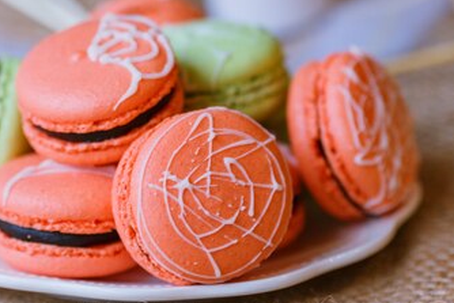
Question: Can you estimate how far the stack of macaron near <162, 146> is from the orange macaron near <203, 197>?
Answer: The Euclidean distance from the orange macaron near <203, 197> to the stack of macaron near <162, 146> measures 1.5 cm.

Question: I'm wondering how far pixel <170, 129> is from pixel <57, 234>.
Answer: Taking depth into account, pixel <57, 234> and pixel <170, 129> are 3.8 cm apart.

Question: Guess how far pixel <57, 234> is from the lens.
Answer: Judging by eye, pixel <57, 234> is 39.3 cm from the camera.

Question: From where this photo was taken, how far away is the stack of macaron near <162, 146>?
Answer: The distance between the lens and the stack of macaron near <162, 146> is 38.4 cm.

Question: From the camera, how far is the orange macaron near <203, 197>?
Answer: The range from the camera to the orange macaron near <203, 197> is 38.3 cm.

